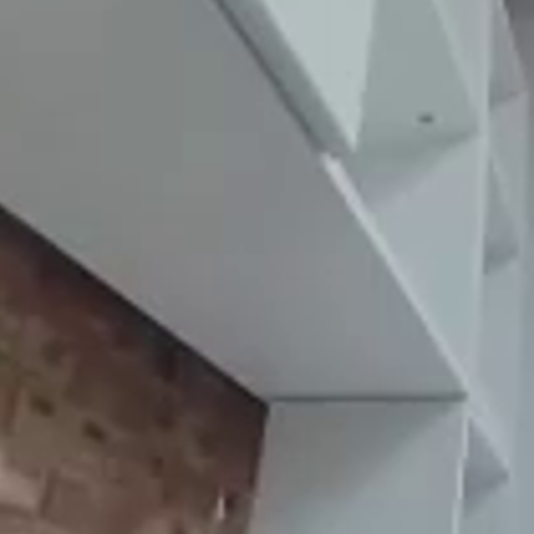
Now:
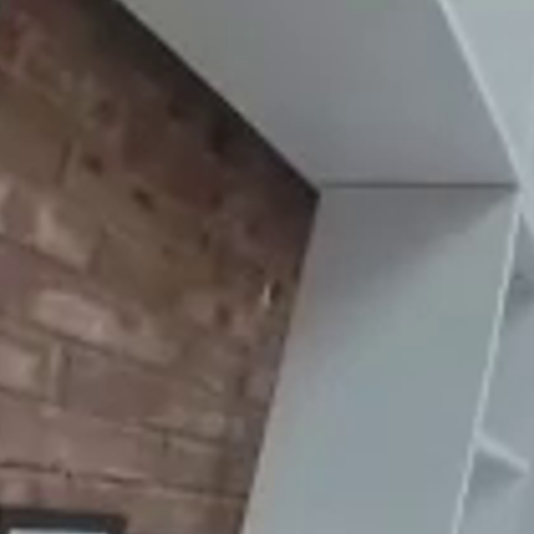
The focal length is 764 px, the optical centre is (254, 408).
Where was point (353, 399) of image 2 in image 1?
out of view
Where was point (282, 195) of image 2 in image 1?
[231, 409]
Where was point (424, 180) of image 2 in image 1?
[371, 393]
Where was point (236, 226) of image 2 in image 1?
[187, 444]
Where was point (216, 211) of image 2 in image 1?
[166, 432]
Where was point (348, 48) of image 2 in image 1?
[289, 286]
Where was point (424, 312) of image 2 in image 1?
[380, 526]
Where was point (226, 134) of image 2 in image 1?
[172, 355]
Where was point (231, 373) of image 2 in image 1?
out of view
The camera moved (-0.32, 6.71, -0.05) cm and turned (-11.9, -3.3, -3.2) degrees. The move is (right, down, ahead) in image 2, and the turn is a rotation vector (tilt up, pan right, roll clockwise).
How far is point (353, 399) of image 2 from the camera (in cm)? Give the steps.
Match in image 1: out of view, so can't triangulate
Estimated depth ≈ 78.7 cm
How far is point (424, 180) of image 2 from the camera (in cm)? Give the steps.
Match in image 1: (371, 393)
Lens distortion: too large to triangulate
Estimated depth ≈ 78.2 cm
